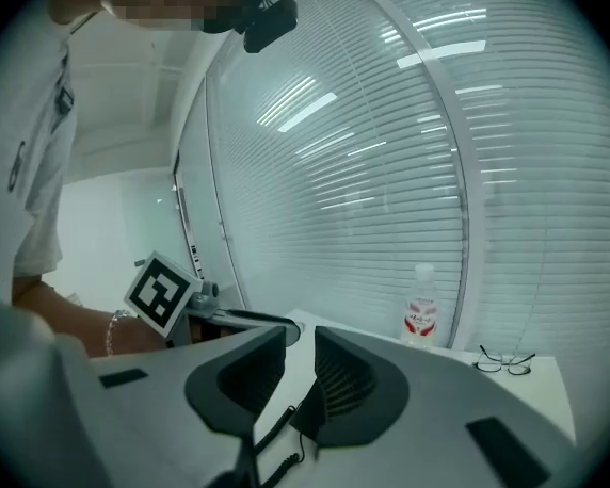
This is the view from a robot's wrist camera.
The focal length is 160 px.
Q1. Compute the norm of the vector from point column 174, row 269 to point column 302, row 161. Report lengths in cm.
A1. 45.3

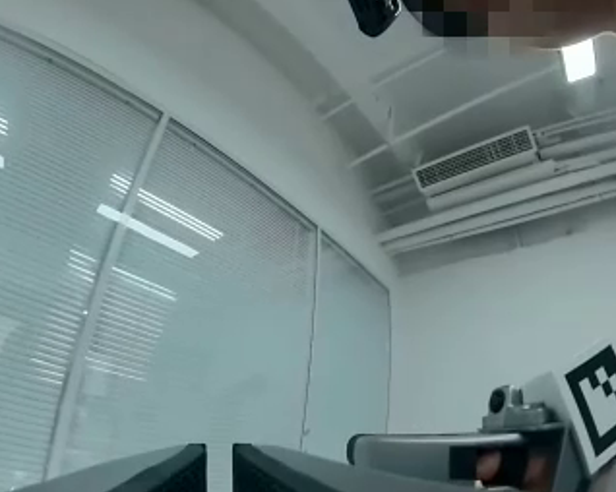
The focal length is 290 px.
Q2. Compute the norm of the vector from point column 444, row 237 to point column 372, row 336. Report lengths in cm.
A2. 102.3

